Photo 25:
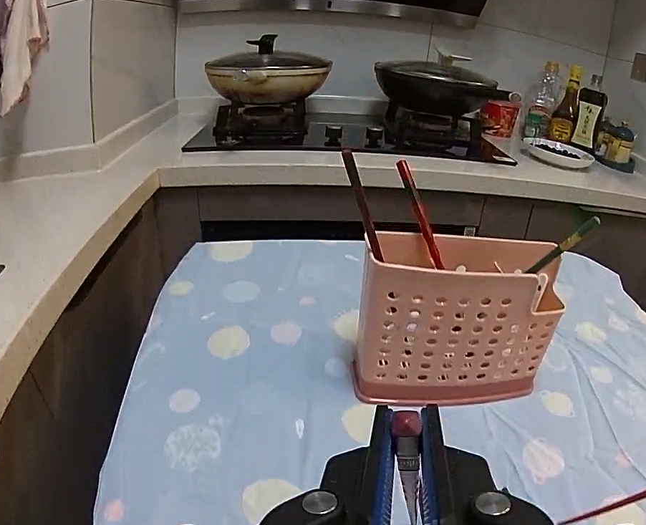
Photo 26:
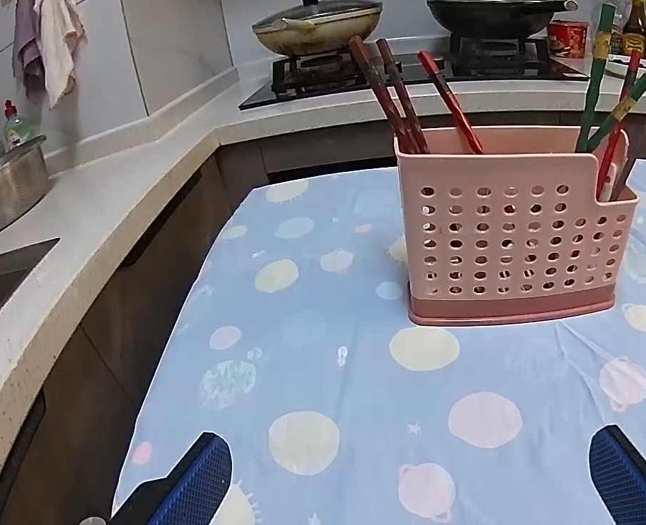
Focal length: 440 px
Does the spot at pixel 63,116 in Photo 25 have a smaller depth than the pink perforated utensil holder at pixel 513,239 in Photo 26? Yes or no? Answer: no
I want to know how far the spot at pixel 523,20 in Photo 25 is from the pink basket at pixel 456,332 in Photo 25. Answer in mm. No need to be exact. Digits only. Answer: 1323
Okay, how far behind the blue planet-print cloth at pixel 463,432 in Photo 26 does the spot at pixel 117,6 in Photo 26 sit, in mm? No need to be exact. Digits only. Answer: 446
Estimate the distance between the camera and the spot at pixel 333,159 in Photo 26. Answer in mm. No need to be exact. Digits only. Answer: 858
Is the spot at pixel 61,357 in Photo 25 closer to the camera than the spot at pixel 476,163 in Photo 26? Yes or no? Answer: no
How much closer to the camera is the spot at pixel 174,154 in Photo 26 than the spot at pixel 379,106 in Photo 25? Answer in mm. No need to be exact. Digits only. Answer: 593
